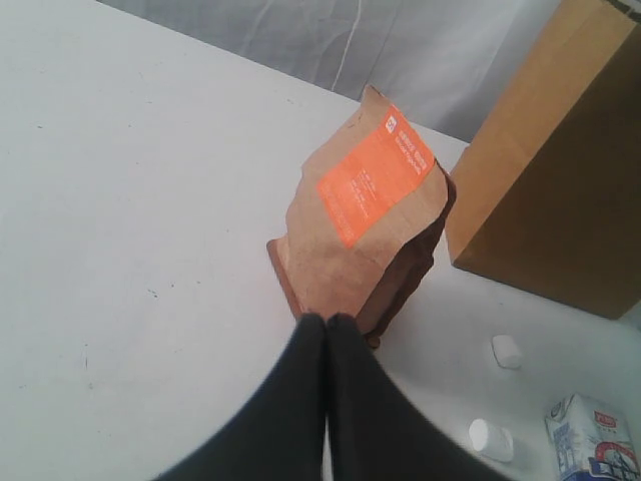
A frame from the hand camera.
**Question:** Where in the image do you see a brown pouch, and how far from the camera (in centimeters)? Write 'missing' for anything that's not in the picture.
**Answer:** 366,231, 33 centimetres

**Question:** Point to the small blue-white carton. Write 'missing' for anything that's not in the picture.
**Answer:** 590,441

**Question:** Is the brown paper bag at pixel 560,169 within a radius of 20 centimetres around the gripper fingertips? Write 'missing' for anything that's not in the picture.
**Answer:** no

